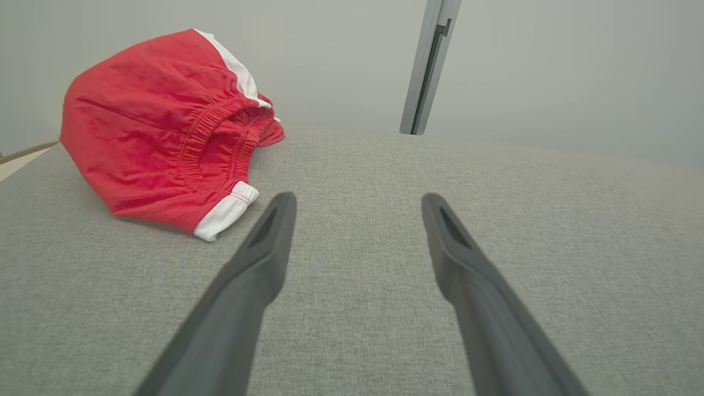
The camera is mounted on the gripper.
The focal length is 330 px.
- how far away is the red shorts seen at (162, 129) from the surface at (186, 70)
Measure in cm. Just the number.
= 7
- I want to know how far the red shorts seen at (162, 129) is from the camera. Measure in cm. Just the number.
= 29
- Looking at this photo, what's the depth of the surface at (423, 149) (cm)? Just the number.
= 43
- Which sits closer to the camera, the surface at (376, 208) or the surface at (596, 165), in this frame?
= surface at (376, 208)
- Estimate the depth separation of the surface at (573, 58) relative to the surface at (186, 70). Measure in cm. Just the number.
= 35
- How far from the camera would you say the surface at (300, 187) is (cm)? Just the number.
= 32
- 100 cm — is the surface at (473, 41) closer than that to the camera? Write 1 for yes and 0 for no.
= 1
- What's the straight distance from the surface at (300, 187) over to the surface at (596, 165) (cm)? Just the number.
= 43
